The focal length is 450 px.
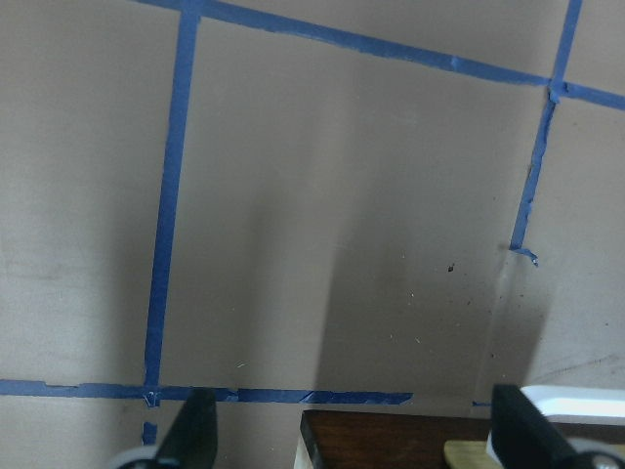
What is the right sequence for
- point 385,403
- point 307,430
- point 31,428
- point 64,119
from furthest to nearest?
point 385,403 → point 31,428 → point 64,119 → point 307,430

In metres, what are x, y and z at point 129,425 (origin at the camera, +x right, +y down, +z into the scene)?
(-0.122, 0.124, 0.297)

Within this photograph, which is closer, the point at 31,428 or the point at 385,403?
the point at 31,428

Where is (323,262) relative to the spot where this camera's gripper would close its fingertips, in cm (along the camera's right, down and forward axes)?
(-0.7, -4.0, 14.3)

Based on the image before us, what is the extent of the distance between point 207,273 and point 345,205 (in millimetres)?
99

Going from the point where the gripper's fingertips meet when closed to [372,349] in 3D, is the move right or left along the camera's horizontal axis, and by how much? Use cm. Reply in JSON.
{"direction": "right", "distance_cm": 2.9}

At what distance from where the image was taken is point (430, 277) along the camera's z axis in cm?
32.2

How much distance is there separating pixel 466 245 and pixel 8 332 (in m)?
0.300

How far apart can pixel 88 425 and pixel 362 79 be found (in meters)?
0.282

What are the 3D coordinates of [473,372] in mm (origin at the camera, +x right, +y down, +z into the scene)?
(121, 104, 346)

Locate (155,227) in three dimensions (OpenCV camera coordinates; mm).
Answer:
(-97, -5, 275)

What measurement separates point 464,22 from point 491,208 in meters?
0.125

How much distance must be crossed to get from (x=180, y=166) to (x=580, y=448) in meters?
0.266

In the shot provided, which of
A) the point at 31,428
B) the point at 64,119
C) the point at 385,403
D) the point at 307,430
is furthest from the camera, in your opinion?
the point at 385,403

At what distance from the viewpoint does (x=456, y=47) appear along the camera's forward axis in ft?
0.961

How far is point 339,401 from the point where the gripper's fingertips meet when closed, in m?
0.177

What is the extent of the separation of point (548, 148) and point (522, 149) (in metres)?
0.020

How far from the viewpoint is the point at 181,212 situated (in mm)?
277

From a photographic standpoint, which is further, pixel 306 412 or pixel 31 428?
pixel 31 428

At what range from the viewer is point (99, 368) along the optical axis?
0.285m

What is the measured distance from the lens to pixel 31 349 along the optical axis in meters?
0.274

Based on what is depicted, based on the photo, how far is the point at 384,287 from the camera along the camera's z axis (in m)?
0.316

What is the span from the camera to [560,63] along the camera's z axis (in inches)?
12.21

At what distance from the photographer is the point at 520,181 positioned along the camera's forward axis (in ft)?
1.055

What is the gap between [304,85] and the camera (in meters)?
0.278

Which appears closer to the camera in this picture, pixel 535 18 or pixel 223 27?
pixel 223 27

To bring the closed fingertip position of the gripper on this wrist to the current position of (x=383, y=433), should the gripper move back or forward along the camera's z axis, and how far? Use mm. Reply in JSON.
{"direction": "forward", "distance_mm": 47}
